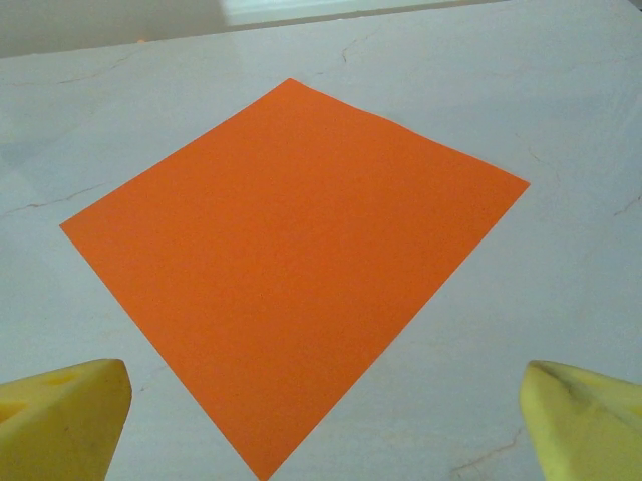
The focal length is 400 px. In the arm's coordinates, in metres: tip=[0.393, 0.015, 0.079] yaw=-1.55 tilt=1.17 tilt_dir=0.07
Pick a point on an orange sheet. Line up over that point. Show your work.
Orange sheet: at (271, 256)
Where the gripper would land: (342, 446)
Gap right in the image ≈ -0.034 m
Gap up in the image ≈ 0.090 m
Image right, in the arm's axes = (cos(yaw), sin(yaw)) = (cos(-1.55), sin(-1.55)) = (0.021, -1.000)
Image up, in the arm's axes = (-sin(yaw), cos(yaw)) = (1.000, 0.021)
Move = gap right × image right + gap up × image up = -0.034 × (0.021, -1.000) + 0.090 × (1.000, 0.021) = (0.089, 0.036) m
Target = tip + move = (0.393, 0.015) + (0.089, 0.036) = (0.482, 0.051) m
Length of the move = √(0.089² + 0.036²) = 0.096 m
Lined up already (within 0.02 m)? 0.096 ≥ 0.02, so no
